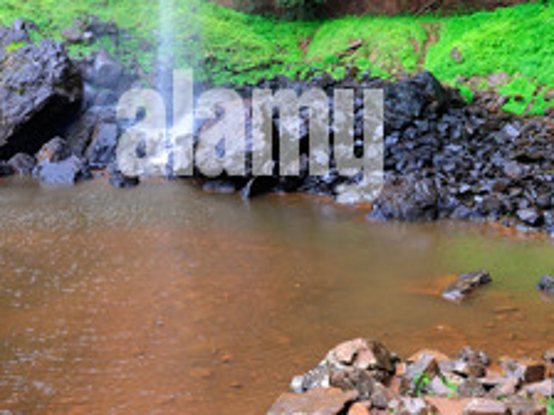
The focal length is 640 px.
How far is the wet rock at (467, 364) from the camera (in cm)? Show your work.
Edges: (450, 359), (487, 371)
Real span ~ 32.2 cm
Span in pixels = sqrt((487 - 450)**2 + (371 - 359)**2) = 39 px
Distance from the camera = focal length * real span / span in pixels = 640 * 32.2 / 39 = 528.4 cm
